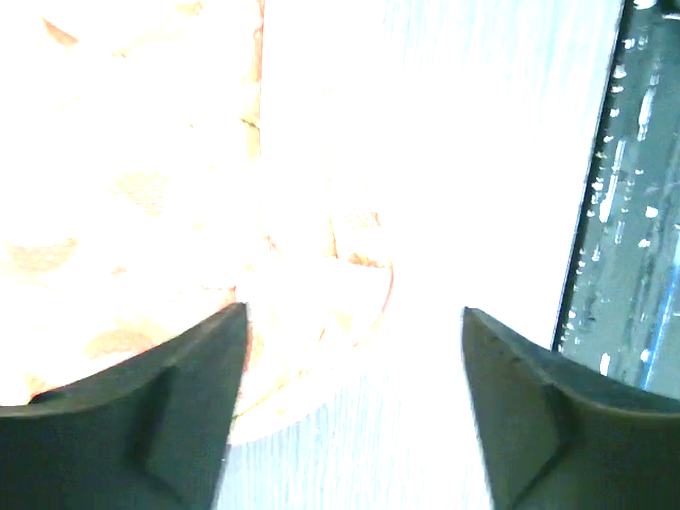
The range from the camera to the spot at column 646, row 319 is 24.9 centimetres.
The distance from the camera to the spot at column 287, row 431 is 23.1 centimetres.
